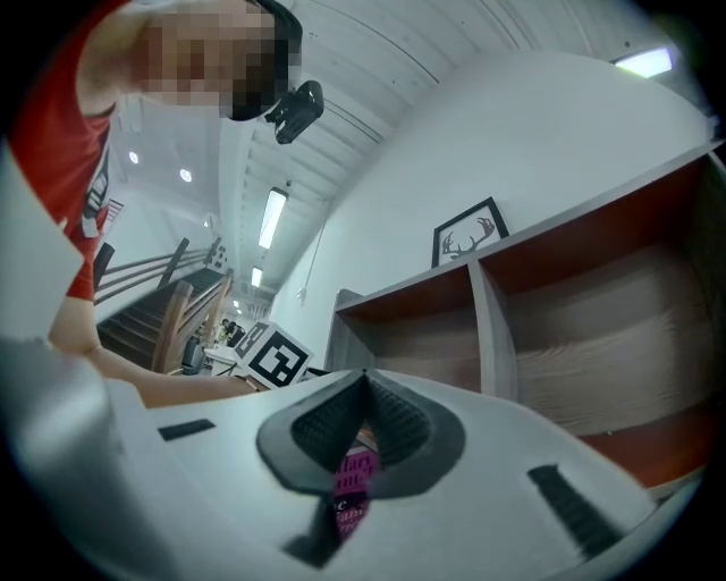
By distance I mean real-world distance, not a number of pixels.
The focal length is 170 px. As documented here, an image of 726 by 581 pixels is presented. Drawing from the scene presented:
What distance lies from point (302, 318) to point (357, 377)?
47.38 inches

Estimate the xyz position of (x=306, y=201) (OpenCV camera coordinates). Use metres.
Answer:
(-0.751, -1.129, 2.051)

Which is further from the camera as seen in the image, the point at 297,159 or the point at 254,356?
the point at 297,159

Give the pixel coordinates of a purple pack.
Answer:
(354, 482)

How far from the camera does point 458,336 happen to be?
26.7 cm

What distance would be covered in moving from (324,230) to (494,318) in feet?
5.340

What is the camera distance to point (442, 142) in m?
0.497

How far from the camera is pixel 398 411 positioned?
7.3cm

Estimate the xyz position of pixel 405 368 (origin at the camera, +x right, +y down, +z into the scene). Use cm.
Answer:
(8.6, 16.9, 33.2)

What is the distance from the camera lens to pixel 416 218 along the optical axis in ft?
1.601

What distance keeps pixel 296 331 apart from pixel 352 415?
1256 millimetres

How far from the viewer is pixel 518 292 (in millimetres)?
198

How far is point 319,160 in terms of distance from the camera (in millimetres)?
1533

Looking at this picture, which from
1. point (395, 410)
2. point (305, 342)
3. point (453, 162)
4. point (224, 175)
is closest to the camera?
point (395, 410)

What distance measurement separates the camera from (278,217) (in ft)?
5.990

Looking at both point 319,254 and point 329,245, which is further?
point 319,254

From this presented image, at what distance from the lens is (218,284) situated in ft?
9.554

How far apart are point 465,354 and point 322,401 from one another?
0.859ft
